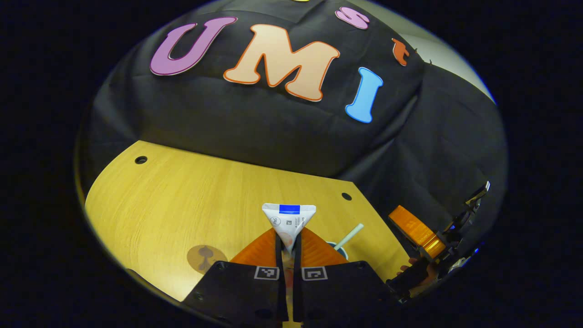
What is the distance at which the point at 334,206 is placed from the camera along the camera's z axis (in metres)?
0.491

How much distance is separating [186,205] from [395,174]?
2.801 feet

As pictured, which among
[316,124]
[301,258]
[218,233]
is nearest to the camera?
[301,258]

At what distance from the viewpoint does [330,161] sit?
637 millimetres

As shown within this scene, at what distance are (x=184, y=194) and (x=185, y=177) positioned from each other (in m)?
0.076

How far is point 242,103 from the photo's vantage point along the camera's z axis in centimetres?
41.9

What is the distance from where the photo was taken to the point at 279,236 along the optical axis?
112 mm

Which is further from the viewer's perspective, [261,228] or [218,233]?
[261,228]

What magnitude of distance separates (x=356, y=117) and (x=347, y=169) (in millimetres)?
299

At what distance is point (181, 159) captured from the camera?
0.396 meters

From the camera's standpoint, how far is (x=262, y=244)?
99mm

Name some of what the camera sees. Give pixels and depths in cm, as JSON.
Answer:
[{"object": "tabletop", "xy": [182, 195], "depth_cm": 29.1}, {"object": "toothpaste", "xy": [288, 218], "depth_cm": 11.8}, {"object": "coaster", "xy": [205, 257], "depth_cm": 19.2}]

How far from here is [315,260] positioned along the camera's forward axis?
0.079 metres

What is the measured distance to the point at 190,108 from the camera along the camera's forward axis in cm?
37.4

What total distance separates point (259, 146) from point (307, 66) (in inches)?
14.86

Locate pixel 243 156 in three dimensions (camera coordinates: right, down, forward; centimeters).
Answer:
(-18.5, -4.9, 53.5)

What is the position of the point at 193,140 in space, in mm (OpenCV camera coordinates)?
(-369, -116, 449)

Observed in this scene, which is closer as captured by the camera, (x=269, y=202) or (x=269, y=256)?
(x=269, y=256)
